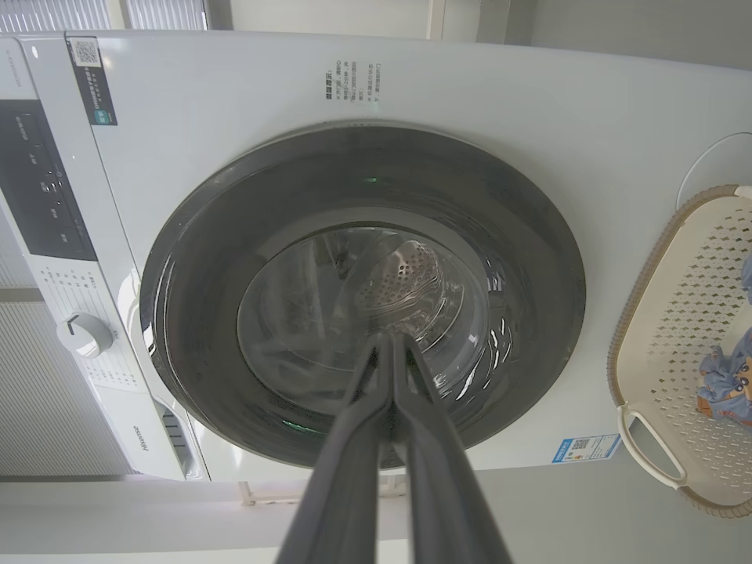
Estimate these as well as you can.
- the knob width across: 0.050 meters
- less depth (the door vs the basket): The door
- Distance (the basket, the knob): 0.686 meters
